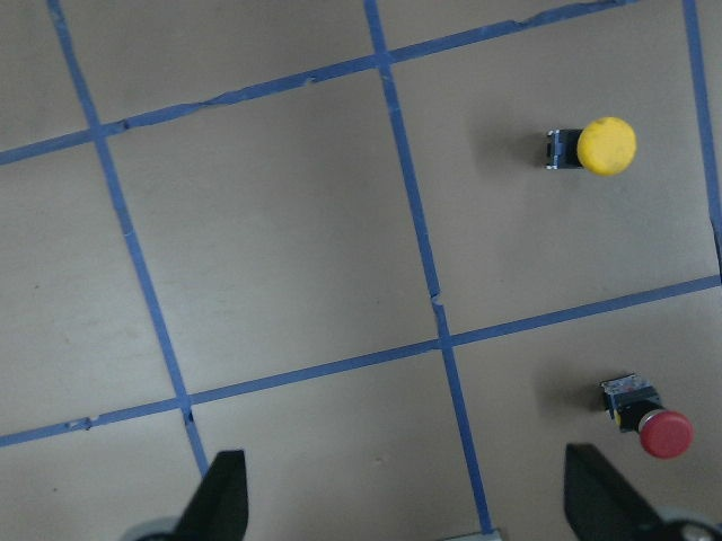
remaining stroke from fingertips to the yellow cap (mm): 202
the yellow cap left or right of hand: right
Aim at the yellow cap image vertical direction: up
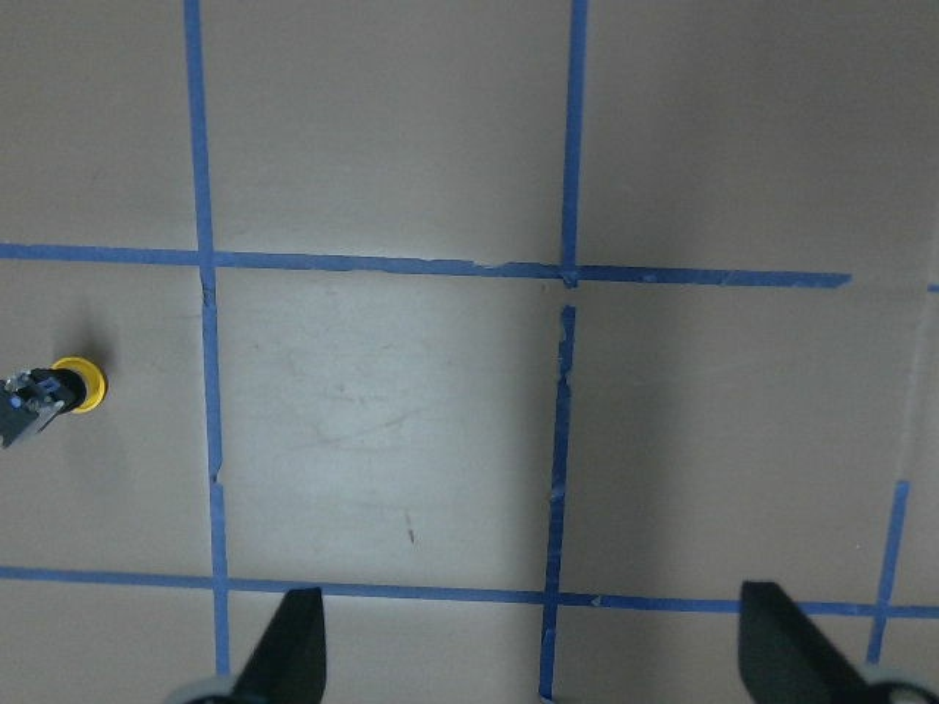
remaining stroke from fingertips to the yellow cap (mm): 300
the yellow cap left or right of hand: left
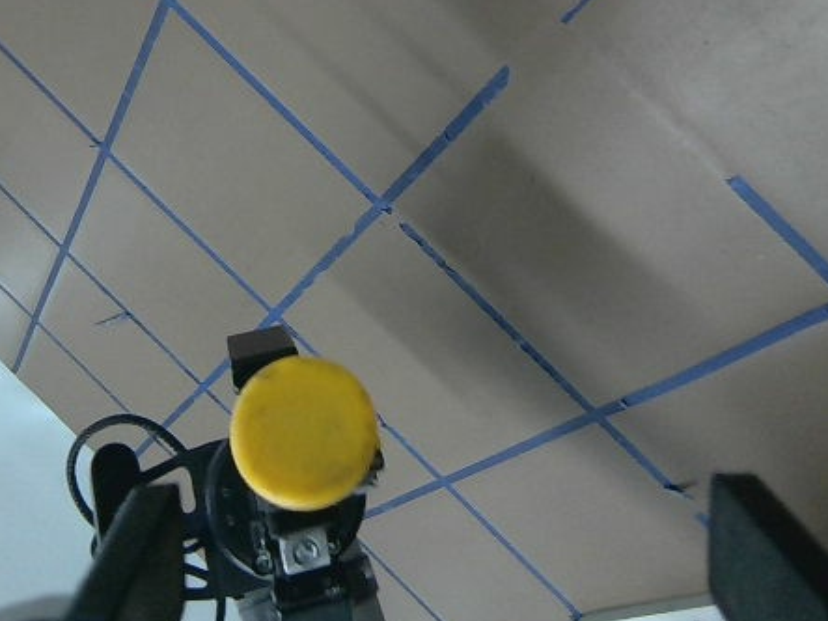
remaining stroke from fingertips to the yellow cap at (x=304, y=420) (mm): 174
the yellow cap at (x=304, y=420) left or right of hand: left
